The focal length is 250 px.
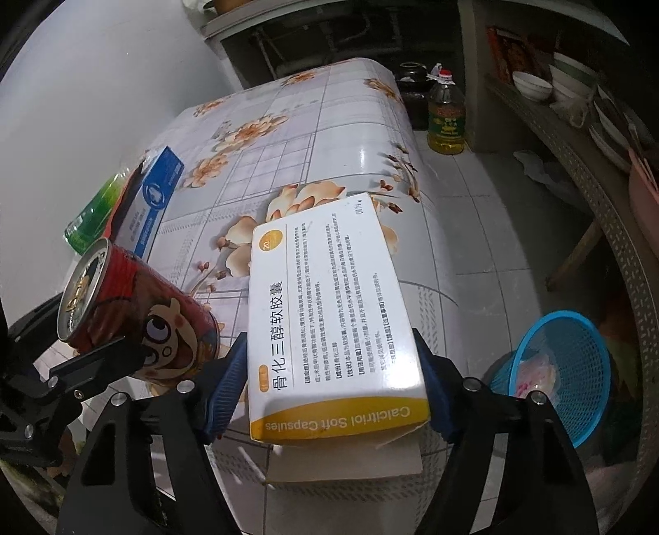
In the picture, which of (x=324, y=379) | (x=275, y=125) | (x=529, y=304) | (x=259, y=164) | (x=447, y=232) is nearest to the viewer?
(x=324, y=379)

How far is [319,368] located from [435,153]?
3.392 feet

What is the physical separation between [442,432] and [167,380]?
133 mm

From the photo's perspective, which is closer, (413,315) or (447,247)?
(413,315)

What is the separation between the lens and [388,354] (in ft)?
0.283

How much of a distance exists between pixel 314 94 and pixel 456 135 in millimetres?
719

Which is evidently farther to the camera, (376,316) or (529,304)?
(529,304)

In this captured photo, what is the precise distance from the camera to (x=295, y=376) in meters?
0.088

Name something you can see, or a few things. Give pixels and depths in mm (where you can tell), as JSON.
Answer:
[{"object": "oil bottle", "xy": [446, 110], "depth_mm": 696}, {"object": "blue mesh trash basket", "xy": [572, 362]}, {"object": "blue box", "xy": [152, 202], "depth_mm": 240}, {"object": "green bottle", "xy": [95, 214]}]

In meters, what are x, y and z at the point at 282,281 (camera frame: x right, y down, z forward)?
(-0.020, 0.004, 0.114)

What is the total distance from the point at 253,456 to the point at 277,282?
3.67 inches

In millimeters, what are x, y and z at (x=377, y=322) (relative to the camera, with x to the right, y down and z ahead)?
(19, 19, 94)

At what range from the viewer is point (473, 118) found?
0.705 meters

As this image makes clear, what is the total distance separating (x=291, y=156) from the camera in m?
0.234

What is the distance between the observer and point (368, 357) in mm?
87

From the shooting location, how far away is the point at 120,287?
0.081 metres

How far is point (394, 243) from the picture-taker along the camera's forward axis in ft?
0.495

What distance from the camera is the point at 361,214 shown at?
12.6 cm
